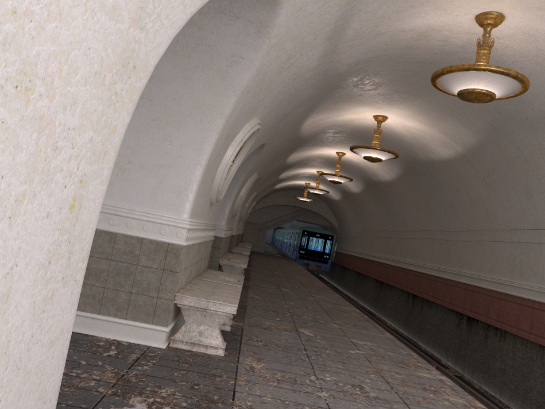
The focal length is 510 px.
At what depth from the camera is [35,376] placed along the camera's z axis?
69.8 inches

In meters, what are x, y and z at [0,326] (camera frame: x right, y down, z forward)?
(-0.77, 0.34, 1.44)

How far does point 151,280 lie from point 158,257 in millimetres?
226

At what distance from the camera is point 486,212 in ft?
34.4

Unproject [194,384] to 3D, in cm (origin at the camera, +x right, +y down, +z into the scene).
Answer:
(-59, 137, 389)

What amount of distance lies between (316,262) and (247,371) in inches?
1013

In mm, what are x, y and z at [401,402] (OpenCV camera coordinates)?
(1138, 1742, 4481)

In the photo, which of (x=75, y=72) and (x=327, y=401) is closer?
(x=75, y=72)

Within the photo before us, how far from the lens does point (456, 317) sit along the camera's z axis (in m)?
12.0

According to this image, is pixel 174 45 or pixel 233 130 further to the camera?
pixel 233 130

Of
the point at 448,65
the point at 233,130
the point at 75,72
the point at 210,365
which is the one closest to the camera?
the point at 75,72

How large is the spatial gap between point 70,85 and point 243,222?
74.7 ft

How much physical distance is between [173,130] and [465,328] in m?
9.14

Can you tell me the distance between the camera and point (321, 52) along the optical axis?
5747 millimetres

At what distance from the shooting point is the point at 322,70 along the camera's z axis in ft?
21.7

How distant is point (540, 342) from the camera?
836cm

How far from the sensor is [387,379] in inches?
205

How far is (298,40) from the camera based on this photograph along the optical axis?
4.77m

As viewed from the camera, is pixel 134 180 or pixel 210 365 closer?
pixel 210 365

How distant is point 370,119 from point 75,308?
371 inches

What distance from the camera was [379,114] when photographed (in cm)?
1021

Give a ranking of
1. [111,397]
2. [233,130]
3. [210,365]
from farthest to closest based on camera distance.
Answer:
[233,130]
[210,365]
[111,397]

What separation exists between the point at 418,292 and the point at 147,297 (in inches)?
446
